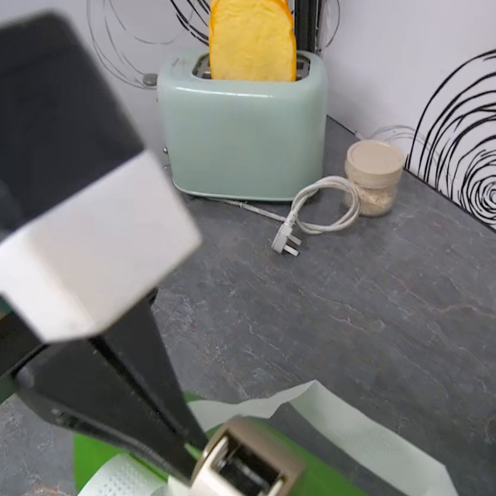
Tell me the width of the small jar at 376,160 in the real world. 7.2 cm
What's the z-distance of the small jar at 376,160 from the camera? Its depth is about 55.0 cm.
